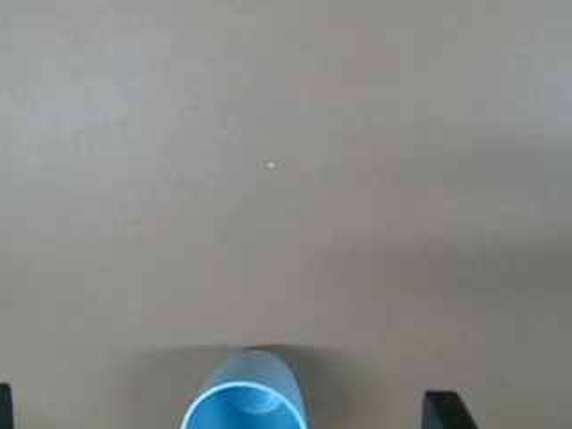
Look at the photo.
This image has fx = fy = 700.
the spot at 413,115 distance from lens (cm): 51.1
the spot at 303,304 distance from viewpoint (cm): 53.0
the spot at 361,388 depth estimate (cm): 53.7
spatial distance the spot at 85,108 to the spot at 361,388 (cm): 29.7
